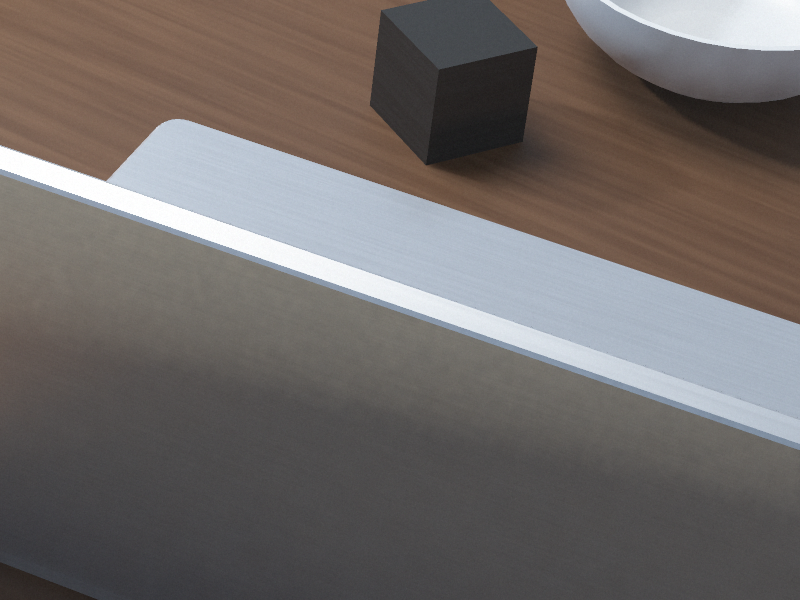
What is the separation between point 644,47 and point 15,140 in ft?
0.796

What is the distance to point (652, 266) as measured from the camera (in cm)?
107.0

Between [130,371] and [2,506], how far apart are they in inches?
4.86

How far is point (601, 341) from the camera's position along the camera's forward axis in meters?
1.012

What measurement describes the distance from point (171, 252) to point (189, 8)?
47.9 centimetres

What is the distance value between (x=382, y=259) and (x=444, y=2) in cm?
13.1

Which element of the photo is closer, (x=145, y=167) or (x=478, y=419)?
(x=478, y=419)

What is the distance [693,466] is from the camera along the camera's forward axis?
2.259ft

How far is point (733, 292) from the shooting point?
1.063 meters

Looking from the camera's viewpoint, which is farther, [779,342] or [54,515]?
[779,342]

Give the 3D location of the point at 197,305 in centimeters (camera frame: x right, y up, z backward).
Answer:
(-5.1, -0.1, -72.6)

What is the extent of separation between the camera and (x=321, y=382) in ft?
2.400

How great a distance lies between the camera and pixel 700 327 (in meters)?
1.024

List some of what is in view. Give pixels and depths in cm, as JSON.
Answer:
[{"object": "cube", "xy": [452, 77], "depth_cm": 108.6}]

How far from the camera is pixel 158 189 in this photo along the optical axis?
1.055 meters

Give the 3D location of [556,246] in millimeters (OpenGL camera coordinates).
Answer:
(57, 19, -1053)

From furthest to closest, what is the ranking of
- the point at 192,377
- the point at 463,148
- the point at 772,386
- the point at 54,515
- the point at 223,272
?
the point at 463,148 → the point at 772,386 → the point at 54,515 → the point at 192,377 → the point at 223,272

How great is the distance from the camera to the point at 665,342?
1.015 meters
